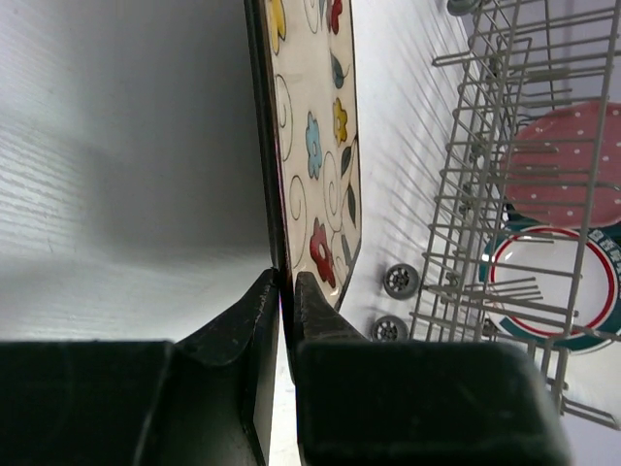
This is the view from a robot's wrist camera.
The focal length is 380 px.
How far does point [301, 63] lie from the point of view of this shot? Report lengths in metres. About 0.141 metres
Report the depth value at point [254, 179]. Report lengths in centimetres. About 22.9 centimetres
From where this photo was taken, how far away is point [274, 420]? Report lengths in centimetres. About 10.6 centimetres
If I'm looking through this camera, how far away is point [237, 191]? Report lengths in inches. About 8.6 inches
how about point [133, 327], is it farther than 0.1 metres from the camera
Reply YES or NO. YES
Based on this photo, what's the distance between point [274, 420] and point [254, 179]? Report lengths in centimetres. About 15.2 centimetres
